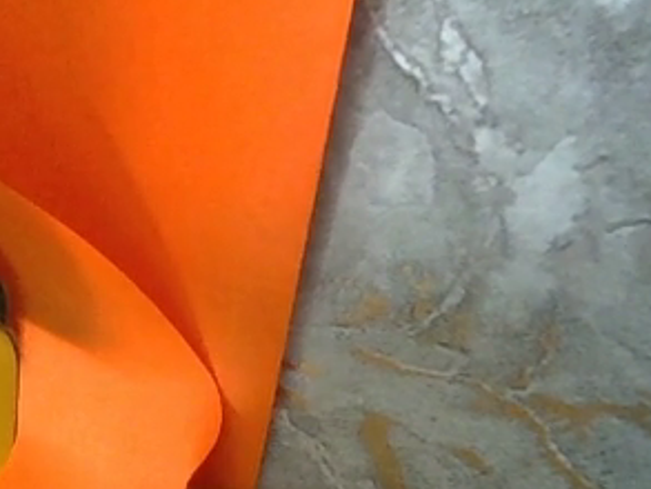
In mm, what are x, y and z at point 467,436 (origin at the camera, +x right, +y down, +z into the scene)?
(13, 18, 85)

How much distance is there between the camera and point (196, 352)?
0.093 m

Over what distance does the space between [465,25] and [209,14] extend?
0.080ft

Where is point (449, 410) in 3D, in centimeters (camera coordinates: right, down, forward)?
(1.1, 1.5, 8.5)

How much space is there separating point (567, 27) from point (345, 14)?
0.019 metres

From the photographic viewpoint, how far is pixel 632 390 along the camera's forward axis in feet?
0.258

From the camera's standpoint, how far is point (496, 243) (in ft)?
0.265

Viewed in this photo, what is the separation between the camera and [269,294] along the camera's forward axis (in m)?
0.089

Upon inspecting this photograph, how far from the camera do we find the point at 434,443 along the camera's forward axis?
0.283 ft

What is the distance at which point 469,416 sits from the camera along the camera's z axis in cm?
8.4

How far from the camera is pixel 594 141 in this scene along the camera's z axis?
0.076m

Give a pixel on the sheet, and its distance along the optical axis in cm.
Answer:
(107, 32), 8.8 cm

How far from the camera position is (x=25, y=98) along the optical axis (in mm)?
94
